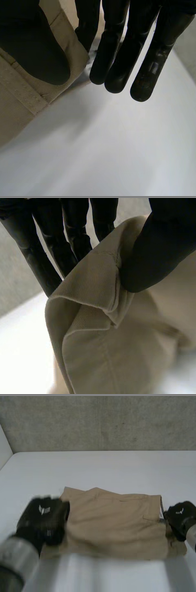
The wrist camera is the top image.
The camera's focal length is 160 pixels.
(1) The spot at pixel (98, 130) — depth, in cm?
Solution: 20.2 cm.
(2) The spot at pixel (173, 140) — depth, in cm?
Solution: 31.1 cm.
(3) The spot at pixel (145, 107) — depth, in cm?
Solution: 28.4 cm.
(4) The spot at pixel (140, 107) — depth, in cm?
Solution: 27.3 cm.
